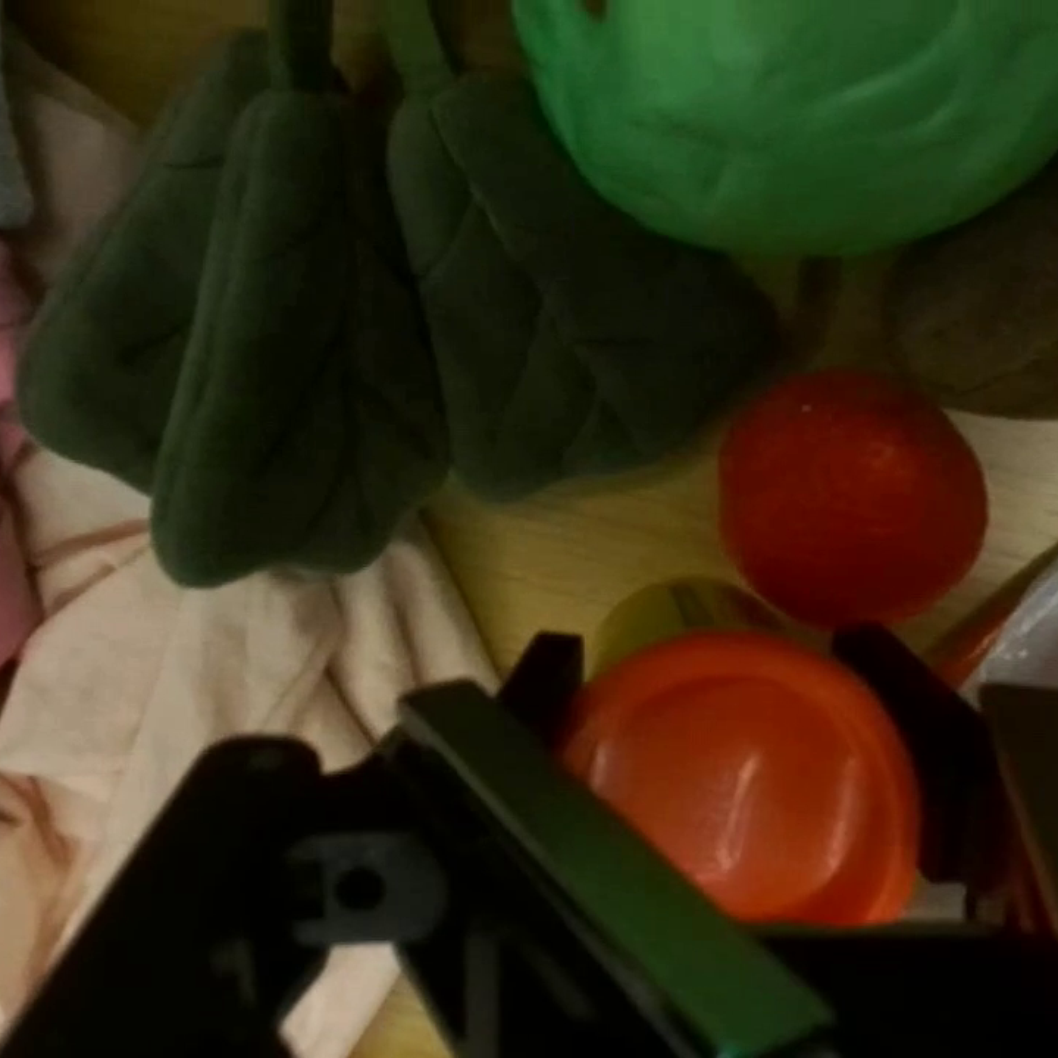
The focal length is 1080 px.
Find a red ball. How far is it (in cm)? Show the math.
Pixel: (850, 492)
Endpoints: (719, 510), (985, 484)
Apparent size = sqrt((985 - 719)^2 + (510 - 484)^2) = 267 px
True size: about 4.4 cm
Depth = focal length * true size / apparent size = 1080 * 4.4 / 267 = 17.8 cm
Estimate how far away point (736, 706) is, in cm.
12.5
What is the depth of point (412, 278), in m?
0.176
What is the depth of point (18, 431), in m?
0.196
